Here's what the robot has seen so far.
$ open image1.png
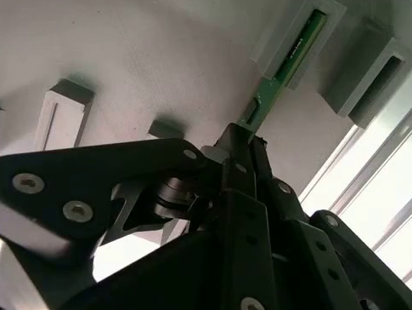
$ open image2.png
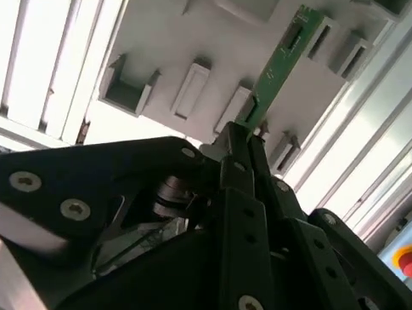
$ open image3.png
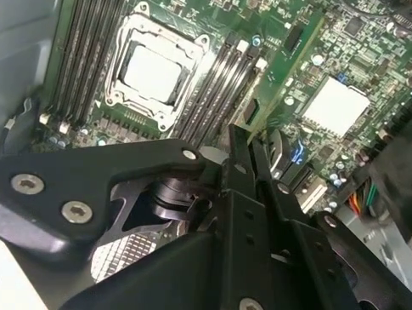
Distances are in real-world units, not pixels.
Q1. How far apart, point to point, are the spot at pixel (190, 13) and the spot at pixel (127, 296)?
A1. Estimated: 25.8 cm.

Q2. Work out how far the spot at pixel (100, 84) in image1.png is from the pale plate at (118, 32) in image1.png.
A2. About 2.6 cm apart.

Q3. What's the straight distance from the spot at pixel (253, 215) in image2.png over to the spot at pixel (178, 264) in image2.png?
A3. Roughly 2.8 cm in a straight line.

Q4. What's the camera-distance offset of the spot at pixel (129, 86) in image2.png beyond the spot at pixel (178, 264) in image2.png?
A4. That's about 24.8 cm.

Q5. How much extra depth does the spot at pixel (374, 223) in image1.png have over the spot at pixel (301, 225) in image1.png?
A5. About 10.4 cm further away.

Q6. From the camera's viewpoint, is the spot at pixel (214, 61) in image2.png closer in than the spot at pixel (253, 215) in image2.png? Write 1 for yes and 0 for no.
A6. 0

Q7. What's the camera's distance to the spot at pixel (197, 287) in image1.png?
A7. Looks like 7.3 cm.

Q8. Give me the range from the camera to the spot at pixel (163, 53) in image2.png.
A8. 31.0 cm, roughly.

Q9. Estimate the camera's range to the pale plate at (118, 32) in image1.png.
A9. 14.9 cm from the camera.

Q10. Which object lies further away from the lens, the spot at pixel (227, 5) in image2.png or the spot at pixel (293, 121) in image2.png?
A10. The spot at pixel (293, 121) in image2.png sits farther back.

